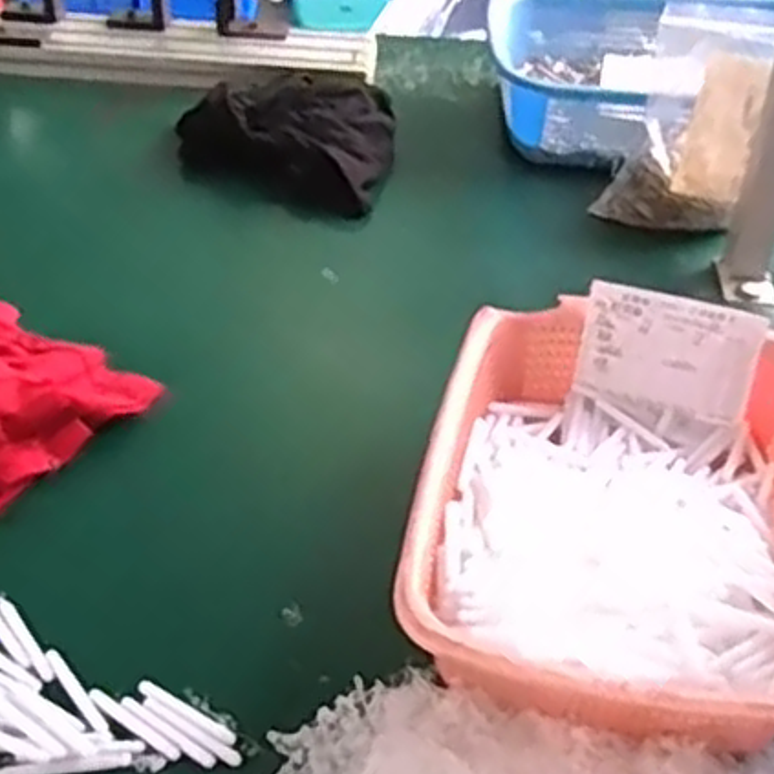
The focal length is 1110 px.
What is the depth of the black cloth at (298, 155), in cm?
100.2
